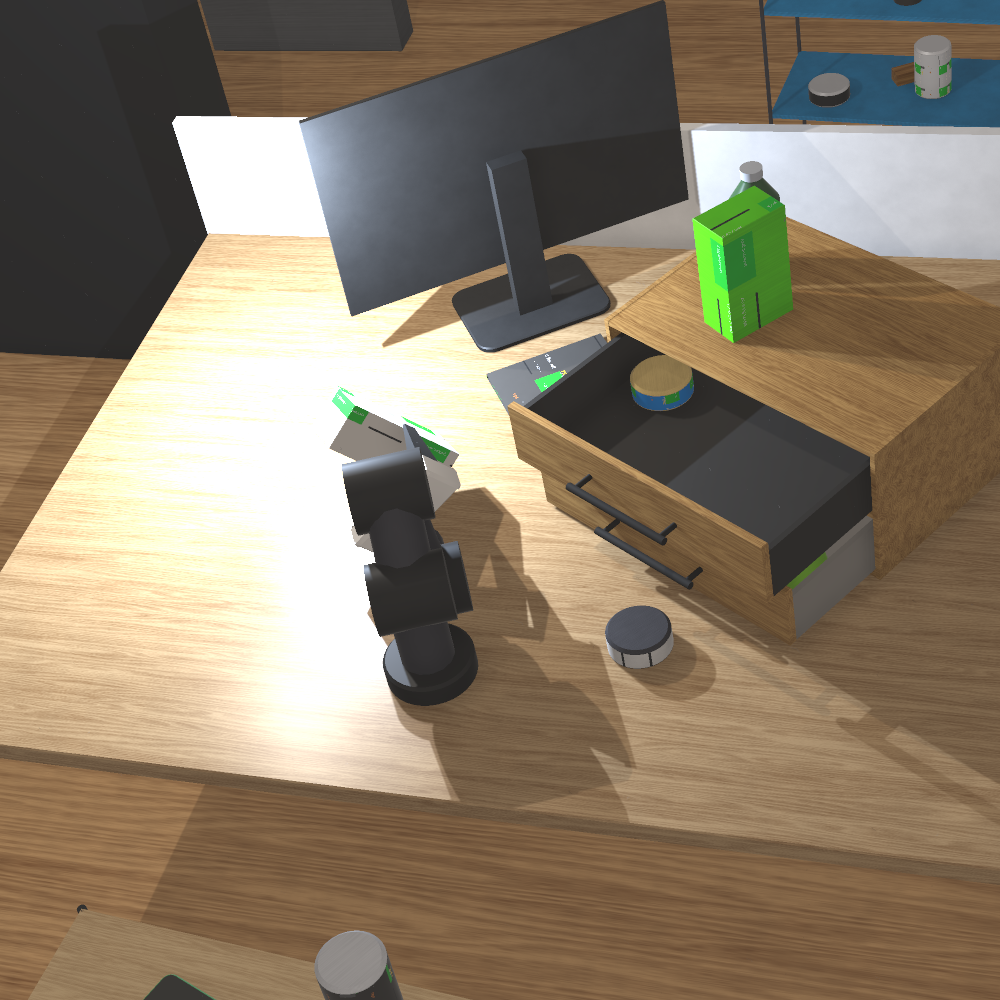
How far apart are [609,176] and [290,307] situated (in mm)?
572

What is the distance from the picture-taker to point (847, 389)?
2527 mm

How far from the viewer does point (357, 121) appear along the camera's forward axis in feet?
9.246

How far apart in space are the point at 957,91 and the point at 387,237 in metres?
1.654

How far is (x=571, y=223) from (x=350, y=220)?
1.166 ft

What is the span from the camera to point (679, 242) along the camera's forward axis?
3178 mm

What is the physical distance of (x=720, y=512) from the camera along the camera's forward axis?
255.0 centimetres

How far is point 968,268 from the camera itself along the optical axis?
3.014 metres

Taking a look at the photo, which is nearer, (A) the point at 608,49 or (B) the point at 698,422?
(B) the point at 698,422

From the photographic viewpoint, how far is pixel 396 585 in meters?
2.444

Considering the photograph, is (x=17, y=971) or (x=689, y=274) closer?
(x=689, y=274)

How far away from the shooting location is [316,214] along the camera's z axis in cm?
334.4

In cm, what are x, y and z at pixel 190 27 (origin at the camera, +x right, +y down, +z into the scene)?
(-64.8, -99.0, 418.3)

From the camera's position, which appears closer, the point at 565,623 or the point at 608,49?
the point at 565,623

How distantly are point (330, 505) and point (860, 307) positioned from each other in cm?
79.6

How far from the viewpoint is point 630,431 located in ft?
8.834

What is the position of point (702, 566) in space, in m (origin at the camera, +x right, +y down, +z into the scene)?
(0.259, 0.085, 2.559)

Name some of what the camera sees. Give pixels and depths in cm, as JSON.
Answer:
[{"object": "can", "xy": [661, 383], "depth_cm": 270.0}]
